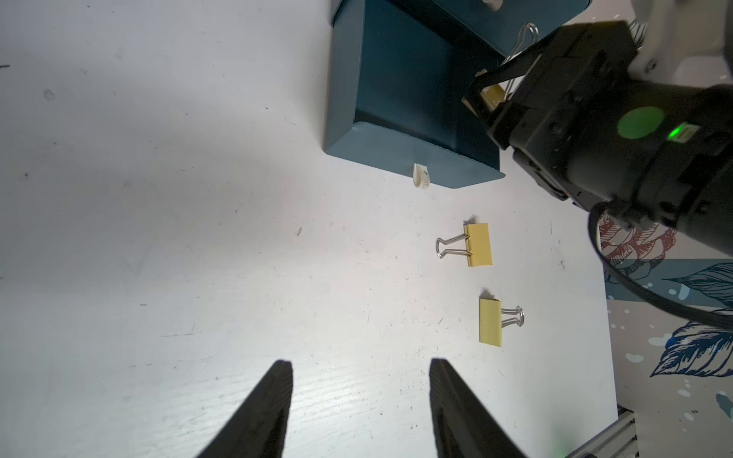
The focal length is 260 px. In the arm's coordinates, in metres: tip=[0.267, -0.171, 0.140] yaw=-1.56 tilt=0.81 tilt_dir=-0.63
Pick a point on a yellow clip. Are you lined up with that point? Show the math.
Yellow clip: at (477, 252)
Where the gripper would land, going straight down: (274, 314)
Offset right in the image ≈ 0.245 m
Offset up in the image ≈ 0.051 m
Image right, in the arm's axes = (cos(yaw), sin(yaw)) = (cos(-1.56), sin(-1.56)) = (0.011, -1.000)
Image up, in the arm's axes = (-sin(yaw), cos(yaw)) = (1.000, 0.011)
Move = offset right × image right + offset up × image up = 0.245 × (0.011, -1.000) + 0.051 × (1.000, 0.011) = (0.054, -0.244) m
Target = tip + move = (0.267, -0.171) + (0.054, -0.244) = (0.321, -0.415) m
Distance to move = √(0.054² + (-0.244)²) = 0.250 m
Lined up (within 0.02 m)? 0.250 ≥ 0.02, so no
